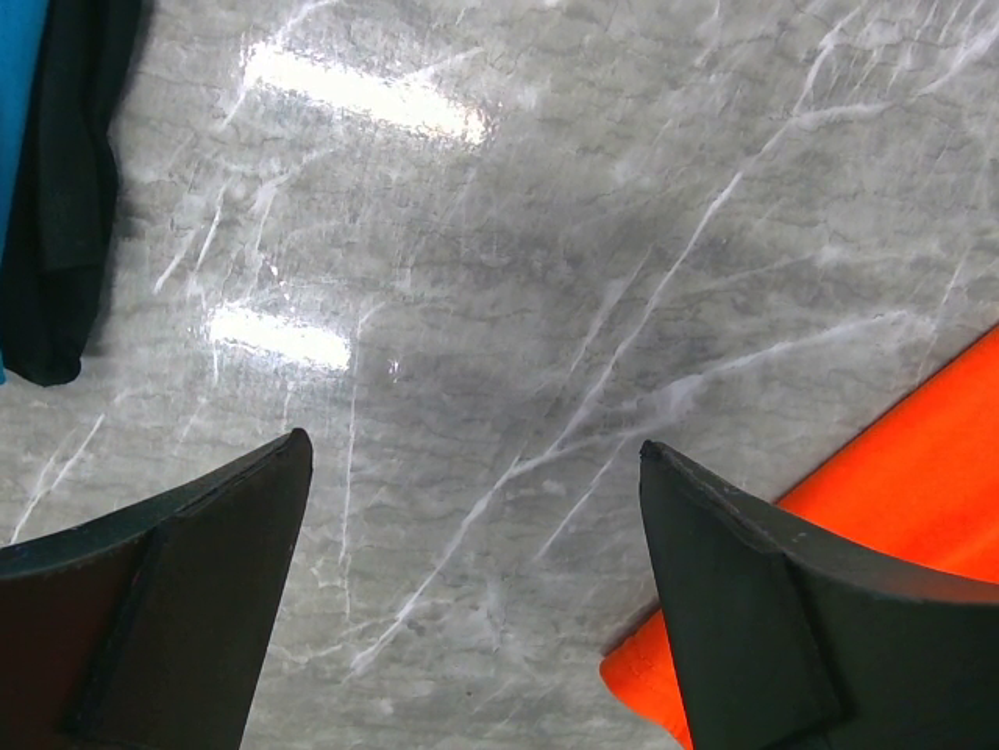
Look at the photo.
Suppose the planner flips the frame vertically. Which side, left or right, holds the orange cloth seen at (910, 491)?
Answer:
Right
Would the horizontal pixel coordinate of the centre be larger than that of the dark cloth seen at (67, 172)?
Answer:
Yes
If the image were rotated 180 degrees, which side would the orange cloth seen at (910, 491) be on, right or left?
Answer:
Left
